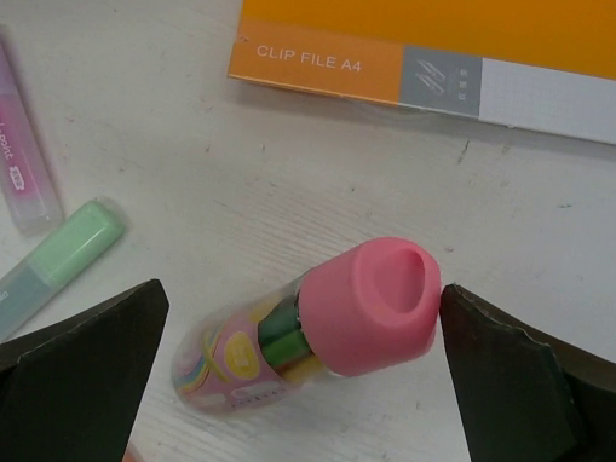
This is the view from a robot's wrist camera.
If you traced a finger across the picture starting from its left side, would it hit the orange folder at 466,6 after the pink-capped bottle at 333,321?
[1] no [2] yes
2
If someone said the pink-capped bottle at 333,321 is nearer the camera than the orange folder at 466,6, would they be wrong or right?
[1] right [2] wrong
1
If depth keying removed only the more distant of the pink-capped bottle at 333,321 and the orange folder at 466,6, would the orange folder at 466,6 stay in the picture?
[1] no [2] yes
1
